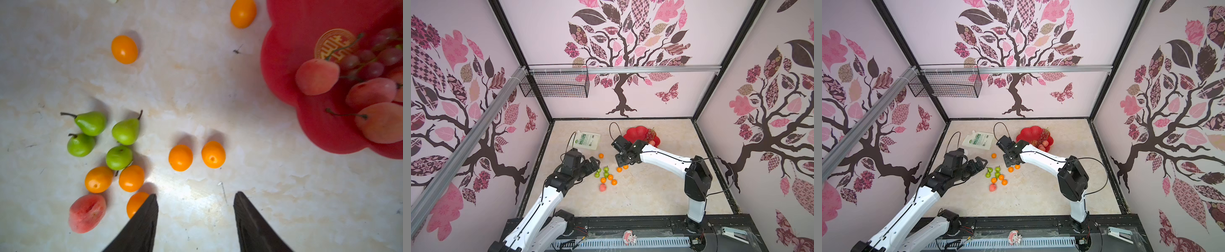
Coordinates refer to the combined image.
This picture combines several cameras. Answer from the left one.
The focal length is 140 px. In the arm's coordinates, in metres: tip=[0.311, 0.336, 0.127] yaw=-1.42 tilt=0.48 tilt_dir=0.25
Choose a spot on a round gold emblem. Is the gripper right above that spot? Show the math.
Round gold emblem: at (335, 44)
Spot straight below the gripper: (198, 158)
Offset right in the image ≈ 0.190 m
Offset up in the image ≈ 0.149 m
Image right, in the arm's axes = (cos(yaw), sin(yaw)) = (cos(-1.42), sin(-1.42)) = (0.150, -0.989)
Image up, in the arm's axes = (-sin(yaw), cos(yaw)) = (0.989, 0.150)
Move = offset right · image right + offset up · image up = 0.190 · (0.150, -0.989) + 0.149 · (0.989, 0.150) = (0.176, -0.166) m
Goal = tip + move = (0.311, 0.336) + (0.176, -0.166) = (0.487, 0.170) m
Distance to move = √(0.176² + (-0.166)²) = 0.242 m
Lined up (within 0.02 m)? 0.242 ≥ 0.02, so no
